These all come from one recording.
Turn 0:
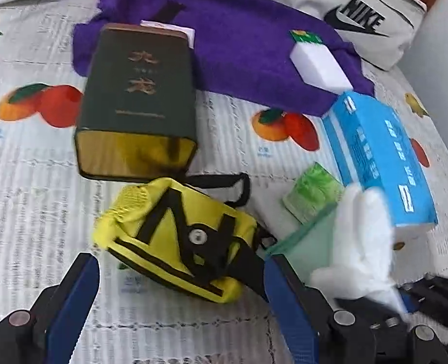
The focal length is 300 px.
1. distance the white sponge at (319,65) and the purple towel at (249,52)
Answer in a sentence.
A string stretched from the white sponge at (319,65) to the purple towel at (249,52) would measure 9.0 centimeters.
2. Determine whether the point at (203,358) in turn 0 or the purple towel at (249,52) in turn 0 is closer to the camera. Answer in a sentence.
Between the purple towel at (249,52) in turn 0 and the point at (203,358) in turn 0, the nearer to the camera turns out to be the point at (203,358) in turn 0.
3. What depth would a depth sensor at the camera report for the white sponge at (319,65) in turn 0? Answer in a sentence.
Seen from the camera, the white sponge at (319,65) in turn 0 lies at a depth of 33.7 centimeters.
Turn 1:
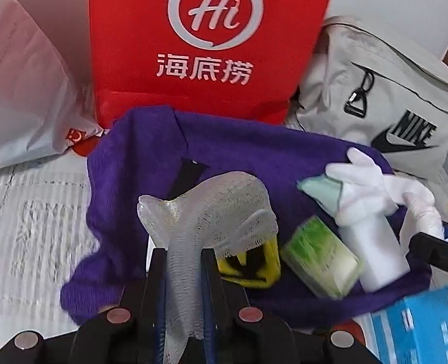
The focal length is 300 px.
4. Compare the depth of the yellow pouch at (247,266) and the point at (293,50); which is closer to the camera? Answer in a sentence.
Of the yellow pouch at (247,266) and the point at (293,50), nearest the camera position is the yellow pouch at (247,266).
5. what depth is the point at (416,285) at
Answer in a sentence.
The camera sees the point at (416,285) at a depth of 25.7 centimeters.
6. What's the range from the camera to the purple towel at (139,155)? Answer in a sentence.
The depth of the purple towel at (139,155) is 28.7 centimeters.
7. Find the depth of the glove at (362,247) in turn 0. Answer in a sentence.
The glove at (362,247) in turn 0 lies at roughly 17.7 centimeters from the camera.
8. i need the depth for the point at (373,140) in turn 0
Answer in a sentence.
The point at (373,140) in turn 0 has a depth from the camera of 26.6 centimeters.
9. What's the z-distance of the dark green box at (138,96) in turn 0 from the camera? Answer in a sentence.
The camera sees the dark green box at (138,96) in turn 0 at a depth of 18.1 centimeters.
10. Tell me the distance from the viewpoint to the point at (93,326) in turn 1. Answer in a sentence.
Seen from the camera, the point at (93,326) in turn 1 lies at a depth of 6.8 centimeters.
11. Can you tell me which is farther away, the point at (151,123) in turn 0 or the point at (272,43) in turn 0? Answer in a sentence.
Between the point at (151,123) in turn 0 and the point at (272,43) in turn 0, the more distant from the lens is the point at (272,43) in turn 0.
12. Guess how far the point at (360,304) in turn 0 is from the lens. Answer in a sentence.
The distance between the lens and the point at (360,304) in turn 0 is 17.0 centimeters.
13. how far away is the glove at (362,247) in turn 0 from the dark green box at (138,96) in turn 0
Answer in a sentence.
The vector from the dark green box at (138,96) in turn 0 to the glove at (362,247) in turn 0 has a length of 17.5 centimeters.
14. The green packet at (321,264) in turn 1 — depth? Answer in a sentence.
The depth of the green packet at (321,264) in turn 1 is 25.6 centimeters.
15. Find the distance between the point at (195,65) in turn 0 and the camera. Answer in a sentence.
Measured from the camera, the point at (195,65) in turn 0 is 26.7 centimeters away.
